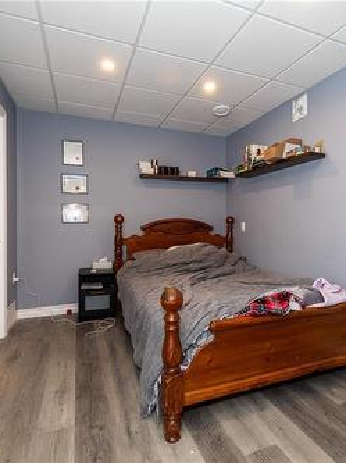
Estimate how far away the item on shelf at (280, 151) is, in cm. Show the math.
Edges: (262, 156), (302, 142)
Physical span ≈ 38.5 cm
Span in the image = √((302 - 262)² + (156 - 142)²) = 42 px
Focal length ≈ 290 px
Depth = focal length × physical span / span in the image = 290 × 38.5 / 42 = 265.8 cm
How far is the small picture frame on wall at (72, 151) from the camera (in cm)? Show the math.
Edges: (73, 140), (73, 165)
Physical span ≈ 29.3 cm
Span in the image = 165 - 140 = 25 px
Depth = focal length × physical span / span in the image = 290 × 29.3 / 25 = 339.9 cm
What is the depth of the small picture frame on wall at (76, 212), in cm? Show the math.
Edges: (61, 213), (89, 213)
Physical span ≈ 32.5 cm
Span in the image = 89 - 61 = 28 px
Depth = focal length × physical span / span in the image = 290 × 32.5 / 28 = 336.6 cm
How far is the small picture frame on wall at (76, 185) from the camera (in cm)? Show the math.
Edges: (60, 184), (88, 184)
Physical span ≈ 31.7 cm
Span in the image = 88 - 60 = 28 px
Depth = focal length × physical span / span in the image = 290 × 31.7 / 28 = 328.3 cm
